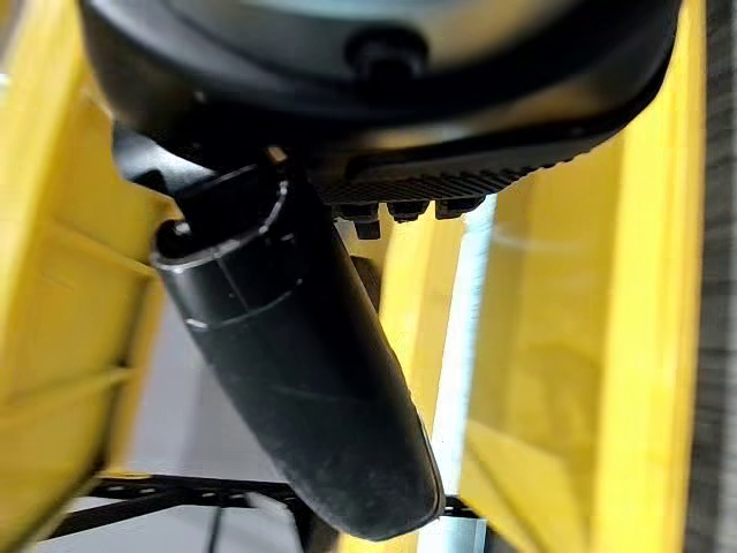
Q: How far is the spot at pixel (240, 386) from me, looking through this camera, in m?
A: 0.065
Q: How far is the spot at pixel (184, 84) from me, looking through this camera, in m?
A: 0.048
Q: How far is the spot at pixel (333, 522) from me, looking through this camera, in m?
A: 0.085
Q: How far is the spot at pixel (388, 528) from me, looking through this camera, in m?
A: 0.091
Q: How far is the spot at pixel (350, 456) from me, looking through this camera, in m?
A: 0.074
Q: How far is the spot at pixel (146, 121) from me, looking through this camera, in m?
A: 0.054
